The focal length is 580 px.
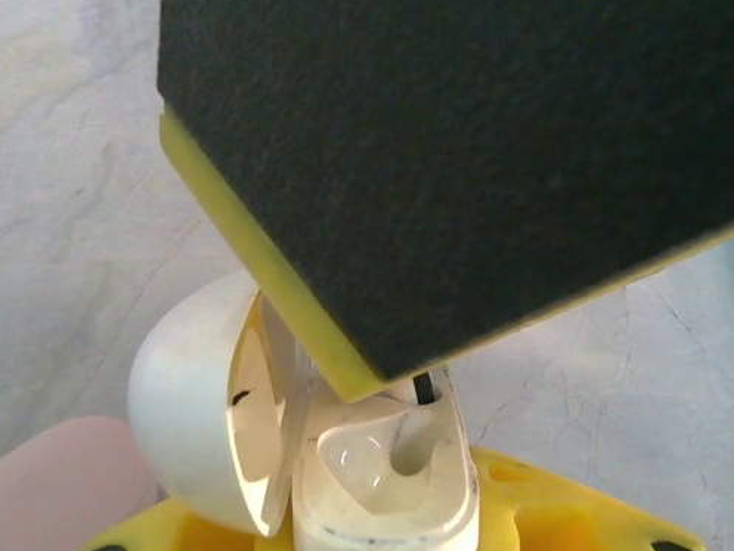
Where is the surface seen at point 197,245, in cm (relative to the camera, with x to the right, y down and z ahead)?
(-7.8, -1.4, 26.9)

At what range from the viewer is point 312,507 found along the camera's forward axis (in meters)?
0.058

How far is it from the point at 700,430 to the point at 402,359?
226 mm

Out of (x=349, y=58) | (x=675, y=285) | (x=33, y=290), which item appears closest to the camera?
(x=349, y=58)

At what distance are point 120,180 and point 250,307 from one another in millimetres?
260

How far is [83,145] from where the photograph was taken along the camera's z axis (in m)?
0.317

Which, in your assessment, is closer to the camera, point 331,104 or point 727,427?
point 331,104

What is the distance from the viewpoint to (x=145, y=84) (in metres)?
0.368

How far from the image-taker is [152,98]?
35.7 cm

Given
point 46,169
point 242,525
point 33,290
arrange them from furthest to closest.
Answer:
point 46,169 → point 33,290 → point 242,525

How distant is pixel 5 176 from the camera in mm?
293

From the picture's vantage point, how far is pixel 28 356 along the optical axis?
220mm

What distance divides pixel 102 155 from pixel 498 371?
0.767 ft

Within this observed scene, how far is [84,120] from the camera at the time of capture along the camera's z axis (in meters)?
0.333

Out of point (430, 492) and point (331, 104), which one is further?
point (430, 492)

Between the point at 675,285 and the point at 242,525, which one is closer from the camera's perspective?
the point at 242,525

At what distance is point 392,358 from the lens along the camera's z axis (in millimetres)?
40

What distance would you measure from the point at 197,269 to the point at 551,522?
0.710ft

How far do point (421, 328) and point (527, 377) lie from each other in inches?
8.14

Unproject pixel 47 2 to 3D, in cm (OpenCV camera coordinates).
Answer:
(-24.6, -21.1, 44.6)

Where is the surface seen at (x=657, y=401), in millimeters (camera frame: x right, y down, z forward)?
(116, 50, 228)

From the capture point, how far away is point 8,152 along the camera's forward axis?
0.307 metres
